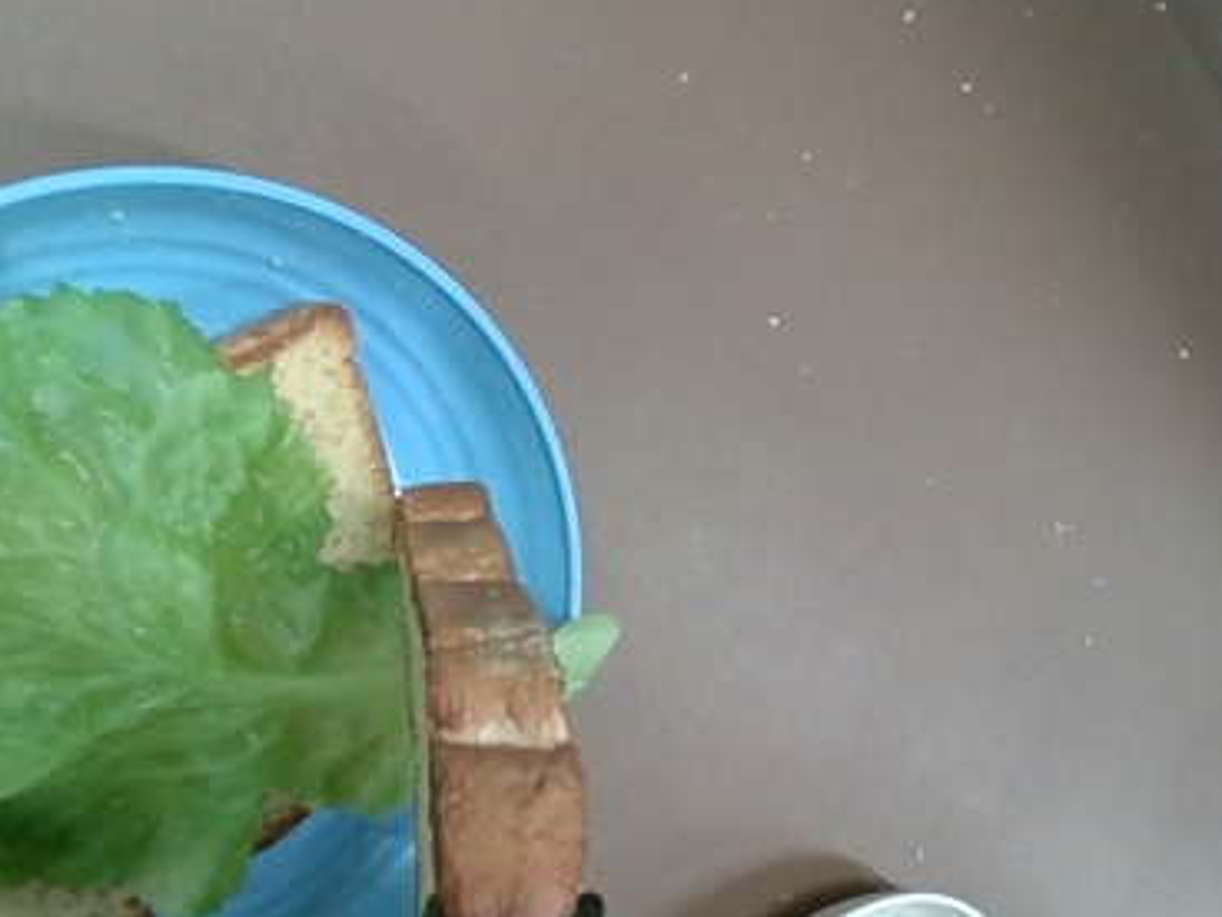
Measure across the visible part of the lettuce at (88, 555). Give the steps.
Actual size ≈ 11.8 cm
Edges: (44, 882), (125, 293)
Size in pixels = √((125 - 44)² + (882 - 293)²) = 595 px
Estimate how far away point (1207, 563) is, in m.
0.568
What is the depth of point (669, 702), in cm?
38.8
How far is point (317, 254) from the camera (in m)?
0.274
